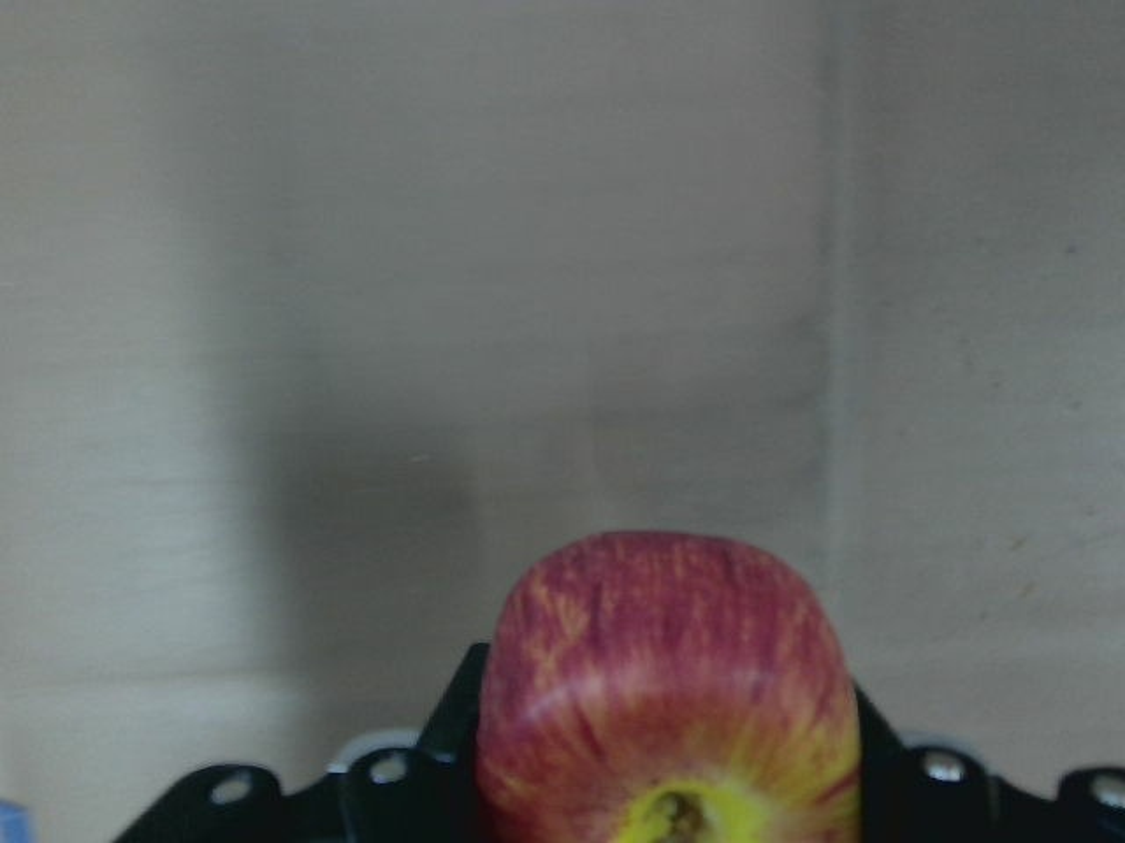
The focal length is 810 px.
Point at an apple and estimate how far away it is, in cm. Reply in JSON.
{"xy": [670, 694], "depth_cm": 10.6}
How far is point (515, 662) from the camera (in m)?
0.116
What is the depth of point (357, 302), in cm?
18.4
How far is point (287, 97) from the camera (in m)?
0.176
